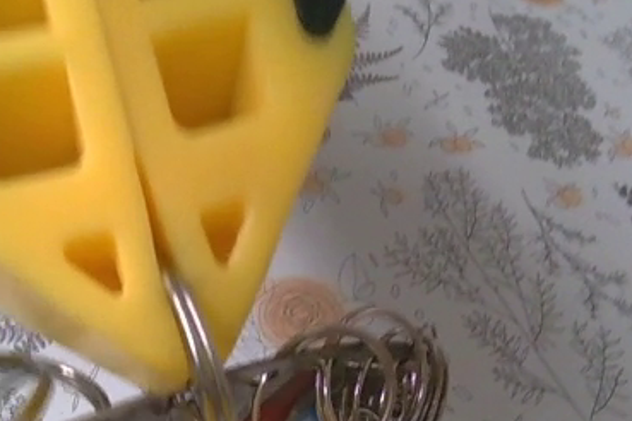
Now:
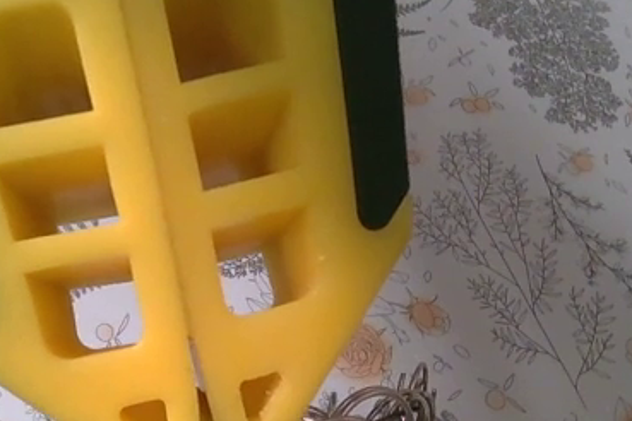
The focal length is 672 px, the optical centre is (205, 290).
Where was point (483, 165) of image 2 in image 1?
[469, 201]
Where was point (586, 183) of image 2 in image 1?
[576, 217]
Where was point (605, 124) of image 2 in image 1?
[589, 159]
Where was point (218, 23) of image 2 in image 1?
out of view
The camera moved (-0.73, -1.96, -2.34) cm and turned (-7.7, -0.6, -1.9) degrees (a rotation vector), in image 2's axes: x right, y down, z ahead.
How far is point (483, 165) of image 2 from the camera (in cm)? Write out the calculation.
In image 1: (469, 201)
Lens distortion: small
With the camera's turn undone = (469, 201) rotated by (7.7, 0.6, 1.9) degrees = (489, 116)
Parallax in y = 116 - 165 = -49 px
Pixels from centre = 116 - 290 = -174 px
Depth = (focal length · move down - pixels from centre · move ahead) / parallax = (672 · (-1.96) - (-174) · (-2.34)) / (-49) = (-1317.12 - 407.16) / (-49) = -1724.28 / (-49) = 35.2 cm
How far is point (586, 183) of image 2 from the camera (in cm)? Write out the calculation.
In image 1: (576, 217)
Lens distortion: small
With the camera's turn undone = (576, 217) rotated by (7.7, 0.6, 1.9) degrees = (598, 136)
Parallax in y = 136 - 183 = -47 px
Pixels from centre = 136 - 290 = -154 px
Depth = (focal length · move down - pixels from centre · move ahead) / parallax = (672 · (-1.96) - (-154) · (-2.34)) / (-47) = (-1317.12 - 360.36) / (-47) = -1677.48 / (-47) = 35.7 cm
